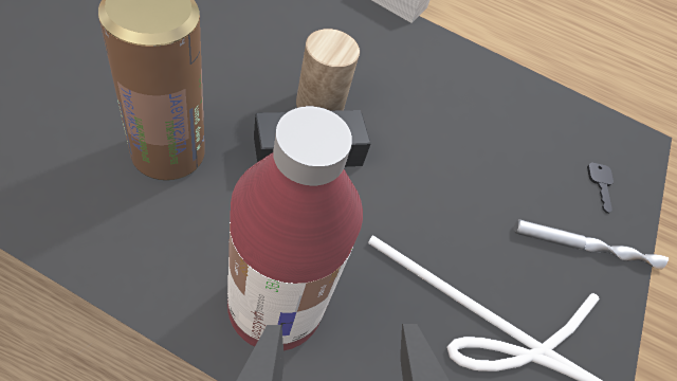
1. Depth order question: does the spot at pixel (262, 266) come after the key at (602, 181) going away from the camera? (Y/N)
N.
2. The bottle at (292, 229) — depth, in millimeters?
225 mm.
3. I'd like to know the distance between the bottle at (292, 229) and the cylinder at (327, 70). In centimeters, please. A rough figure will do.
20 cm.
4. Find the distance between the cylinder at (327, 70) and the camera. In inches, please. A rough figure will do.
16 in.
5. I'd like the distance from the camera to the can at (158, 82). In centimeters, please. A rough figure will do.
30 cm.
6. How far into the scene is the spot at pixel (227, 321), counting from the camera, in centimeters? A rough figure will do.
34 cm.
